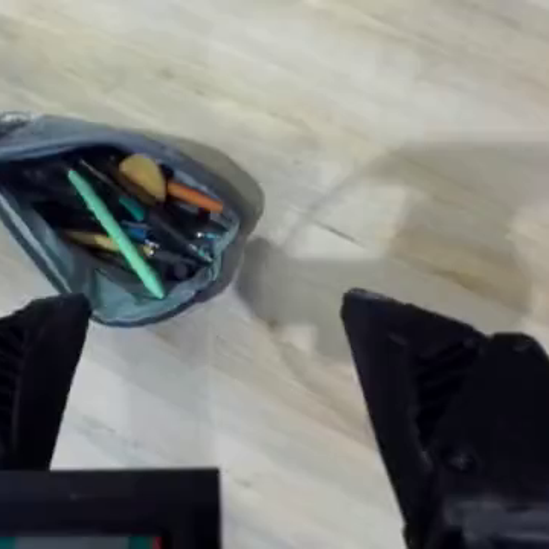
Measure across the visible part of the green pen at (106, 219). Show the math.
True span ≈ 11.4 cm
Edges: (69, 169), (163, 297)
Span in the image = √((163 − 69)² + (297 − 169)²) = 159 px
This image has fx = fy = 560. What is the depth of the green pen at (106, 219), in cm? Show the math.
Depth = focal length × true span ÷ span in the image = 560 × 11.4 ÷ 159 = 40.2 cm
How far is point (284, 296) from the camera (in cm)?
41.6
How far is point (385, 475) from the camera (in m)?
0.409
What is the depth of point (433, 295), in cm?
38.7
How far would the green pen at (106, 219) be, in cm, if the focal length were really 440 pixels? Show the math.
Depth = focal length × true span ÷ span in the image = 440 × 11.4 ÷ 159 = 31.5 cm
